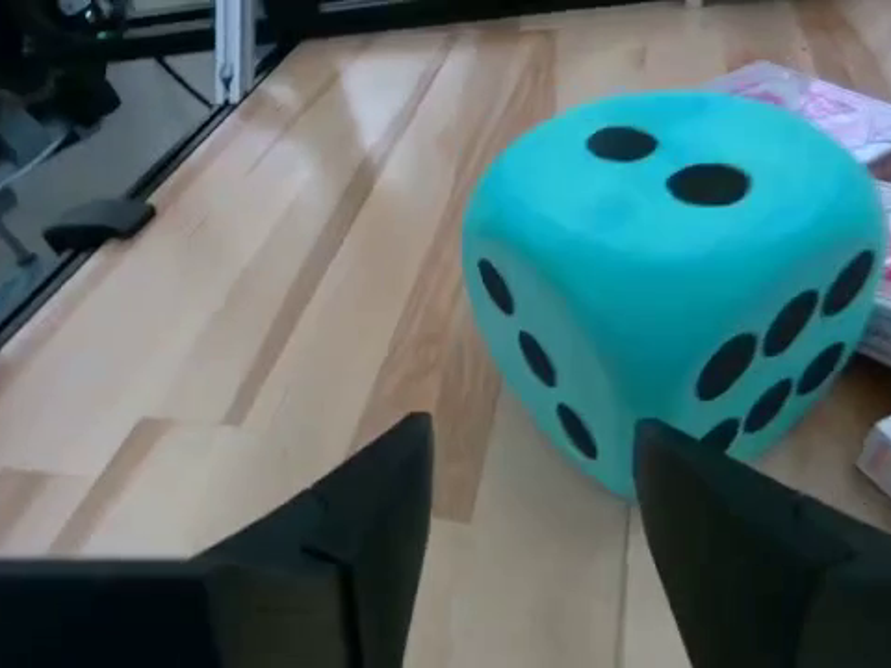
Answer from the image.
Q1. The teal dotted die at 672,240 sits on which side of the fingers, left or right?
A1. right

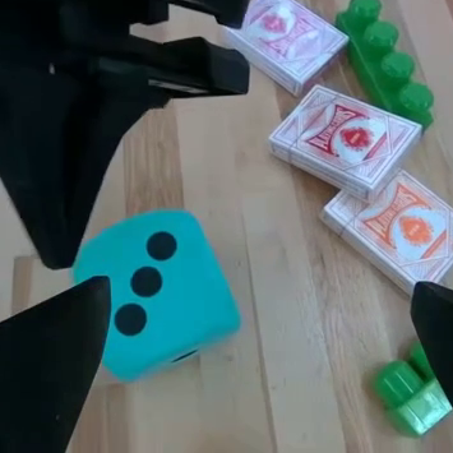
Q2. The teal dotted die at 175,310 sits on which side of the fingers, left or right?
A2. left

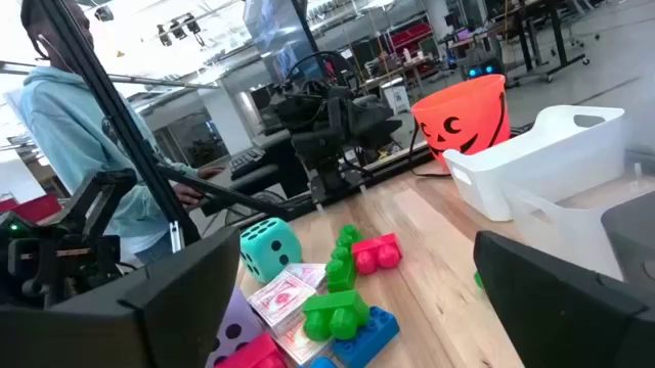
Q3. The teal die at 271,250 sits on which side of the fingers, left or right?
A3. left

